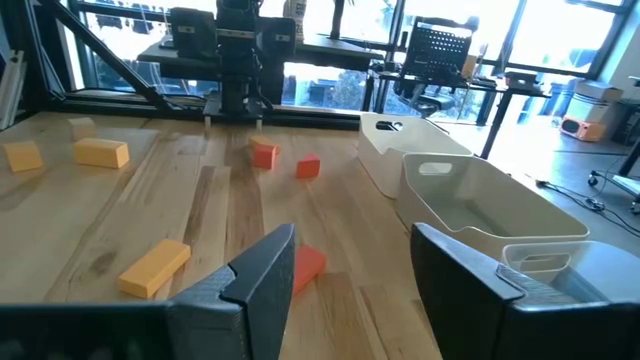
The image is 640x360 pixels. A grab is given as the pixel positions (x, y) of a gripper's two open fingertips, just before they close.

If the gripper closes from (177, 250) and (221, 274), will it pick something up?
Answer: No

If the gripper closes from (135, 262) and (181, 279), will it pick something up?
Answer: Yes

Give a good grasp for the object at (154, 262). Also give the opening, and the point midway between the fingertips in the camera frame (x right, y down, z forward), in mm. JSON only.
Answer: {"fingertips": [[142, 253], [188, 277]], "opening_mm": 59, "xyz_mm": [-154, 80, 309]}

